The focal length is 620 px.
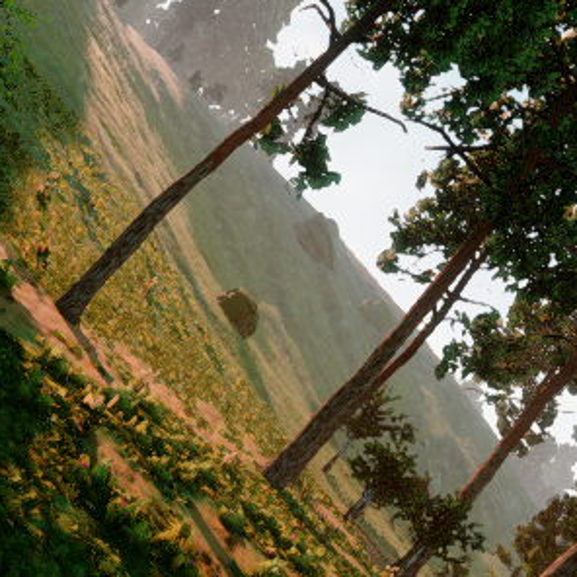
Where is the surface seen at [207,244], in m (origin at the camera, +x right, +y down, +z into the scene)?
(-9.47, -4.71, 70.55)

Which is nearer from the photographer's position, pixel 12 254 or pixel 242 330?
pixel 12 254

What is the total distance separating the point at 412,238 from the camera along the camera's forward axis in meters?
29.0

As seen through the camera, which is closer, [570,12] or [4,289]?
[4,289]

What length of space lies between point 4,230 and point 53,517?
14.5 meters

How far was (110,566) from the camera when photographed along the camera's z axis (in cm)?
622

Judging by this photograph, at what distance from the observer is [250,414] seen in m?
34.9

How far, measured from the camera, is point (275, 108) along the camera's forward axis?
19359 mm

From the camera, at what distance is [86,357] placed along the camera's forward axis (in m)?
13.8

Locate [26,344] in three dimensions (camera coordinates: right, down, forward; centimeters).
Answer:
(-459, 97, 1025)

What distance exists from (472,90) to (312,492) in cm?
2042

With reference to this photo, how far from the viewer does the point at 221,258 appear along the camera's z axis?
240ft

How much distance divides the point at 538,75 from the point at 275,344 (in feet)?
159

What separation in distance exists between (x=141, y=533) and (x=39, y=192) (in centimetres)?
2123

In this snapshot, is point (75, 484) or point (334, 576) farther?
point (334, 576)

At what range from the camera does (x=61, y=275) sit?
67.6 ft

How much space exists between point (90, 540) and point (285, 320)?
7192cm

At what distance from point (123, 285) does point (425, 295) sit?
42.9ft

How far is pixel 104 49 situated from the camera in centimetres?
7063

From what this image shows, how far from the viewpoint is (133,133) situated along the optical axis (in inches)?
2214

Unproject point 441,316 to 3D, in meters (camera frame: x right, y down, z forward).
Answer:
(6.84, 1.50, 30.85)

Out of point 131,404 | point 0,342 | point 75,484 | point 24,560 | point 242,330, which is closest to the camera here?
point 24,560

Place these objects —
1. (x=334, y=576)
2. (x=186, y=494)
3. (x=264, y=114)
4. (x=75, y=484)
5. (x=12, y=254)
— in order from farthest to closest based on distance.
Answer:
(x=264, y=114) > (x=12, y=254) > (x=334, y=576) > (x=186, y=494) > (x=75, y=484)
